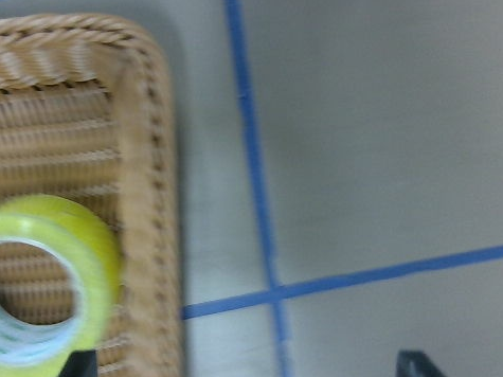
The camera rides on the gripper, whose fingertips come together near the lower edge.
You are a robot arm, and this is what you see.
Q: How far must the jaws travel forward to reach the level of the tape at (5, 353) in cm? Number only.
A: 13.8
Q: how far sideways is the tape at (5, 353) from the tool tip
Answer in cm.
A: 13.8 to the left
